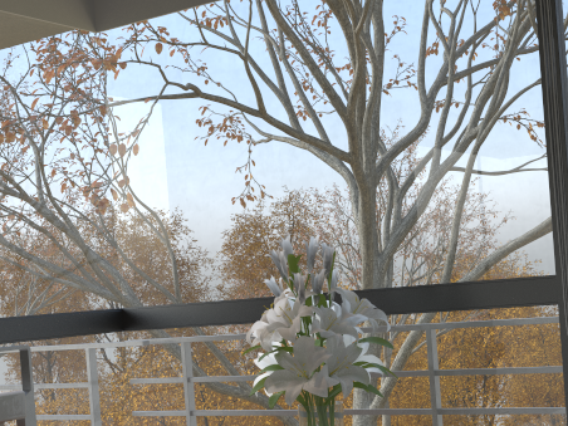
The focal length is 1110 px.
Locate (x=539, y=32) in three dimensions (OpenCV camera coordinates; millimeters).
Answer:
(788, -555, 3537)

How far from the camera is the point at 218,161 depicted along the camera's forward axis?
6754mm

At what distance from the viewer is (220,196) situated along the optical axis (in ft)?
21.9

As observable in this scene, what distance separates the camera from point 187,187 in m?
6.93

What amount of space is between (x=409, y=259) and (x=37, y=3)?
2.41 m

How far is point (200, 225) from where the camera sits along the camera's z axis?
22.3 ft

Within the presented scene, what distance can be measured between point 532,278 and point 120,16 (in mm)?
1924

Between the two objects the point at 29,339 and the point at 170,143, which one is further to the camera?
the point at 170,143

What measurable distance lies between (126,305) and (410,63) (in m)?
11.9

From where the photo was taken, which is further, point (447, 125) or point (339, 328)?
point (447, 125)

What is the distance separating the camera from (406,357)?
16712 millimetres

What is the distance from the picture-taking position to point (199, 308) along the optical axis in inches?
167

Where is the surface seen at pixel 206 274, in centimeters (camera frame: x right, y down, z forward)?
(-47, 37, 673)

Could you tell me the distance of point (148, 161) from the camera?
7.08 metres

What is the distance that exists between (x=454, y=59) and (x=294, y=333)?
15.1 m

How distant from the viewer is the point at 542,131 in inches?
214

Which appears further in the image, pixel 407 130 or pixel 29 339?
pixel 407 130

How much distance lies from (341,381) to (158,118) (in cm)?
406

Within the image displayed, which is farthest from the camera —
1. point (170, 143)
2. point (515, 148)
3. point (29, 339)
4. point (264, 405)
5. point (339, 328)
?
point (264, 405)

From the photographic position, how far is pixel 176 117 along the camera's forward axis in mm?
6959

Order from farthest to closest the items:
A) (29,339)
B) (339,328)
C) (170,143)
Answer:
(170,143), (29,339), (339,328)

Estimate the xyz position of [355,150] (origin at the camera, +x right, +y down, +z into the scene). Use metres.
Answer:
(0.98, -0.86, 15.64)

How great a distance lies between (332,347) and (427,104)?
47.6ft
